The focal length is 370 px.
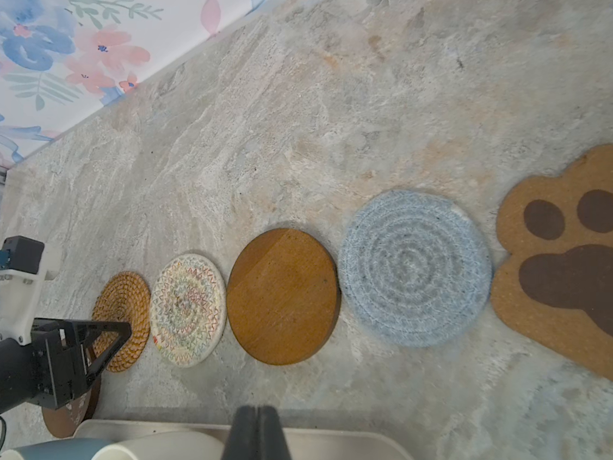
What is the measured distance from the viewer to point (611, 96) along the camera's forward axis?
0.843ft

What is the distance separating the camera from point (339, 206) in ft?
1.054

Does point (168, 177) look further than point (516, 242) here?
Yes

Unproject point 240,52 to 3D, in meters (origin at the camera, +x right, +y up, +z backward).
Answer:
(-0.081, 0.198, -0.423)

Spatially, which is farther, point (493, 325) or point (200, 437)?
point (200, 437)

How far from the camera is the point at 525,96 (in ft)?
0.912

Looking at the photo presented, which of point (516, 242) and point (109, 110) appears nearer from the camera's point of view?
point (516, 242)

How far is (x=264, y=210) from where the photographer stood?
0.355 metres

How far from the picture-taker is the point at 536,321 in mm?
242

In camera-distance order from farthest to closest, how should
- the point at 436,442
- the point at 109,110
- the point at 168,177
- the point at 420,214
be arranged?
the point at 109,110
the point at 168,177
the point at 420,214
the point at 436,442

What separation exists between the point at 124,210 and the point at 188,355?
0.214 metres

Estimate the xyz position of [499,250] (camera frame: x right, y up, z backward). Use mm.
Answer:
(124, -12, -262)

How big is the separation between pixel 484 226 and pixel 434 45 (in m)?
0.149

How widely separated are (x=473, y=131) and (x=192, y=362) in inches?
11.96

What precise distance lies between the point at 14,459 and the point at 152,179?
0.971 feet

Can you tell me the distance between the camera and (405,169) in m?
0.303

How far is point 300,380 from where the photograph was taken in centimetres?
30.1

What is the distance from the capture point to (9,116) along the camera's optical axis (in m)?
0.565

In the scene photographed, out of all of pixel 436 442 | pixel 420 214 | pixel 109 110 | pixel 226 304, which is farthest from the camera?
pixel 109 110

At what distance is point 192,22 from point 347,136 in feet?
0.939

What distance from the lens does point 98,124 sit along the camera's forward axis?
53.6 cm

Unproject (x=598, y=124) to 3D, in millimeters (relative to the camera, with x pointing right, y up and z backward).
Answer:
(180, 62, -256)

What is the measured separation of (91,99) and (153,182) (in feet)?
0.800
